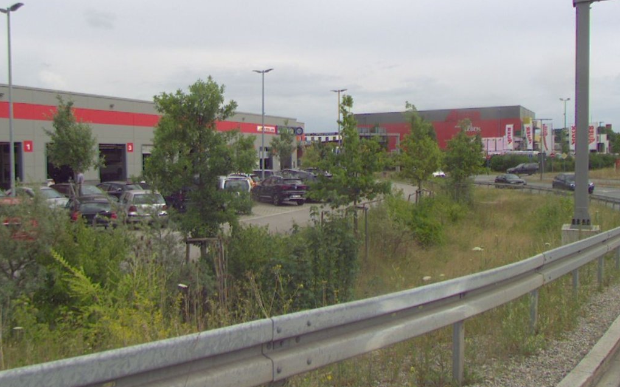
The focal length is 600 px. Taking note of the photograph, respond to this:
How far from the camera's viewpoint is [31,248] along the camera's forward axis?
879cm

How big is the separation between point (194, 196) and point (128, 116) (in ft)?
117

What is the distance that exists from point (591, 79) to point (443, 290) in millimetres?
7477

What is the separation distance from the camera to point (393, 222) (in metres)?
24.6

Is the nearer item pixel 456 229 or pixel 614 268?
pixel 614 268

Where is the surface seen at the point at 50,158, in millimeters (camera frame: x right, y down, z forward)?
(-10858, -1427, 24337)

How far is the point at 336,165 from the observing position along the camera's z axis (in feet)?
72.5

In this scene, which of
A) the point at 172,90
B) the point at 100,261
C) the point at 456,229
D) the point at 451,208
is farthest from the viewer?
the point at 451,208

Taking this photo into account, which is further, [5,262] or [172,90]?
[172,90]

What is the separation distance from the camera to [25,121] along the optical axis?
37721 mm

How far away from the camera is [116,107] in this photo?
45.4 meters

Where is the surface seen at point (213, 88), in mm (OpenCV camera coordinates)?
(-2164, -2265, 13291)

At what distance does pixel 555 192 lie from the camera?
45.3m

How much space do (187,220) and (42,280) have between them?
495 cm

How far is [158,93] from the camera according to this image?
43.1 ft

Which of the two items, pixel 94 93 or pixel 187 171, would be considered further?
pixel 94 93

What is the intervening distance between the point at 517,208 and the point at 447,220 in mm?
16762

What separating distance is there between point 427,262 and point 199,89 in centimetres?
1483

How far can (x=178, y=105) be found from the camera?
1275 centimetres

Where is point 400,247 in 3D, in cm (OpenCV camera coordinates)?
(356, 207, 2473)

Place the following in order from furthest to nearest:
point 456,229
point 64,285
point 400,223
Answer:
point 456,229 → point 400,223 → point 64,285

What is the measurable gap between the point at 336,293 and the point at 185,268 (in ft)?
22.7

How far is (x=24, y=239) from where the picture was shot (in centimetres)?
864
